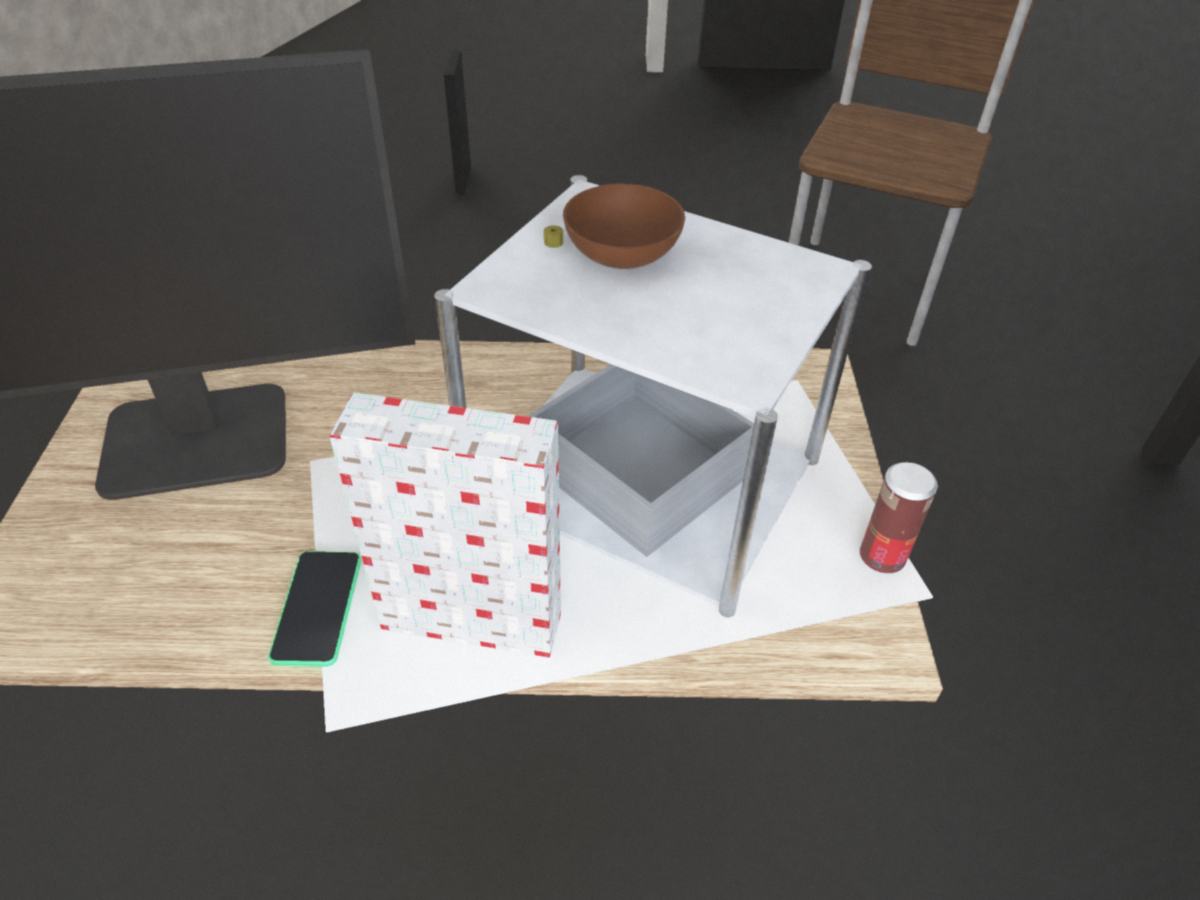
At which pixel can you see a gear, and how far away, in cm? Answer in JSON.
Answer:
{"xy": [553, 236], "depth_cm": 95.9}

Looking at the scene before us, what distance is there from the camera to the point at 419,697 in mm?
920

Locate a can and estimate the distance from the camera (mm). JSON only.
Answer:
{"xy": [897, 517], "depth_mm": 970}

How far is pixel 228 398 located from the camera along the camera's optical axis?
1.210 m

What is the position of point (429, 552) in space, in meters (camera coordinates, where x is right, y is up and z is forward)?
(-0.160, -0.096, 0.861)

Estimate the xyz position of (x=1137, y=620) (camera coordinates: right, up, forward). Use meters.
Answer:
(1.133, -0.360, 1.940)

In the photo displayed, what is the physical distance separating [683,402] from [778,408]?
15.9 cm

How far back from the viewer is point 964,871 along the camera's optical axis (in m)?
1.570

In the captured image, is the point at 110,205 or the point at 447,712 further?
the point at 447,712

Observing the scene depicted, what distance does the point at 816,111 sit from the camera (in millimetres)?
3595

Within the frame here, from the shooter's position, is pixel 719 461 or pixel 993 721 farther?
pixel 993 721

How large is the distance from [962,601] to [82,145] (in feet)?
5.839

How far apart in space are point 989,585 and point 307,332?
1.560m

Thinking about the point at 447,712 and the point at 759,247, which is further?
the point at 447,712

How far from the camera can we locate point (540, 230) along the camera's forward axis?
99.2cm

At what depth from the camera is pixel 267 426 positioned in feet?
3.853

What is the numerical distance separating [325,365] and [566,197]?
1.470 feet

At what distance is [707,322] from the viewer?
2.900 ft

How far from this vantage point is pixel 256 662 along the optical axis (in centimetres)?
94.5
